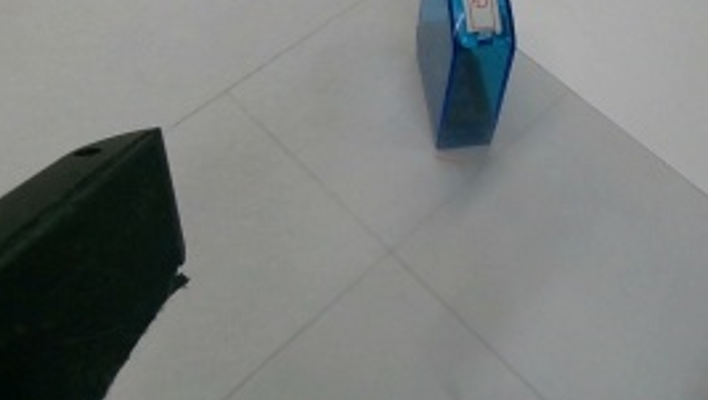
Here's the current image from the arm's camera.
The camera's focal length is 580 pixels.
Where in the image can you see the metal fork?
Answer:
Not in frame
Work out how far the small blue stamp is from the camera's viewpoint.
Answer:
16.8cm
